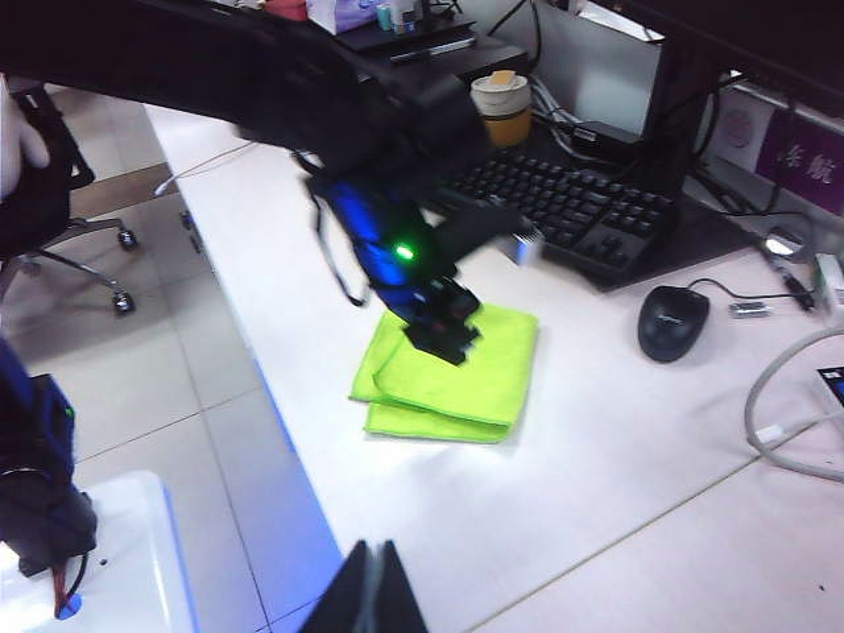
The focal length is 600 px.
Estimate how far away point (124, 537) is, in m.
0.476
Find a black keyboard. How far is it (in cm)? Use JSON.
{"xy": [574, 203], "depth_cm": 73.4}
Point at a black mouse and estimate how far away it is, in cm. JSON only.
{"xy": [673, 321], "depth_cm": 59.1}
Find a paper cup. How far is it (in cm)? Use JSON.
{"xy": [501, 107], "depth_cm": 82.4}
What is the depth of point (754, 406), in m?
0.550
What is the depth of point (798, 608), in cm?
42.0
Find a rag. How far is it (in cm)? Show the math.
Position in the image: (449, 376)
Endpoints: (360, 364), (531, 377)
Size in the image = √((531 - 360)² + (377 - 364)²) = 171 px
True size ≈ 17.2 cm
Depth = focal length × true size / size in the image = 600 × 17.2 / 171 = 60.4 cm
